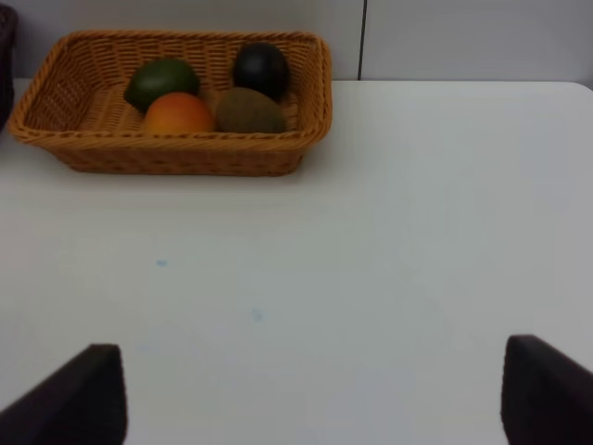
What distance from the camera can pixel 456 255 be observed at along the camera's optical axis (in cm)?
43.6

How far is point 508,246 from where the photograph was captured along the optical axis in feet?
1.452

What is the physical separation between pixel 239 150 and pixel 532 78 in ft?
1.163

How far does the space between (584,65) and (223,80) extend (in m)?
0.381

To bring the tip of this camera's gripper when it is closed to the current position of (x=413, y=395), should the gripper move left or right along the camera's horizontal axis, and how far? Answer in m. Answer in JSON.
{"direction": "right", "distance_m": 0.071}

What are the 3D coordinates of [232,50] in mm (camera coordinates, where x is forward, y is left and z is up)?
(569, 64, 178)

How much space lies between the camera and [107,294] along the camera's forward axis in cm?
41.4

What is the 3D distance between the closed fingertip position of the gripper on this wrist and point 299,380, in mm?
254

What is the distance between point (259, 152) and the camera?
0.451m

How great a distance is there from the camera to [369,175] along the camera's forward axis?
504 millimetres

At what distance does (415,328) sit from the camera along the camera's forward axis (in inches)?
15.36

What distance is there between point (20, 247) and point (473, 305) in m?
0.350

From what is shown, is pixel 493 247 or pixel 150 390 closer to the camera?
pixel 150 390

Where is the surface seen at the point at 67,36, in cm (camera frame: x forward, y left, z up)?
(55.9, 22.5, 18.8)

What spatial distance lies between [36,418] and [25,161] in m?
0.485

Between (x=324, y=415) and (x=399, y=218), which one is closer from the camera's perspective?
(x=324, y=415)

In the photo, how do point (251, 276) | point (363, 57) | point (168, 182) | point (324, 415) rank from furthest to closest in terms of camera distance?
point (363, 57) > point (168, 182) > point (251, 276) > point (324, 415)

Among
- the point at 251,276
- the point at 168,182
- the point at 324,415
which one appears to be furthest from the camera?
the point at 168,182

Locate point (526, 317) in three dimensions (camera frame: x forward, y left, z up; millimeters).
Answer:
(396, -163, -64)

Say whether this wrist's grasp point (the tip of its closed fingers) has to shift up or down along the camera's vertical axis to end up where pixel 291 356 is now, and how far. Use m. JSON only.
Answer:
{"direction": "down", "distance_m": 0.057}

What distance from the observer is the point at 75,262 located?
0.436 meters

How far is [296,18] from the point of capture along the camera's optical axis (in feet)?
1.874

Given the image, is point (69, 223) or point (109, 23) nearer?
point (69, 223)

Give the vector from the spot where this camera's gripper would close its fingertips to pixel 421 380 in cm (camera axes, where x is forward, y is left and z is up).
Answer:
(24.3, -7.7, -6.9)

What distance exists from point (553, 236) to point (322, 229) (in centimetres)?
18.3

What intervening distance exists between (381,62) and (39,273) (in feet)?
1.301

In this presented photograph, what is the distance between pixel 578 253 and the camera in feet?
1.432
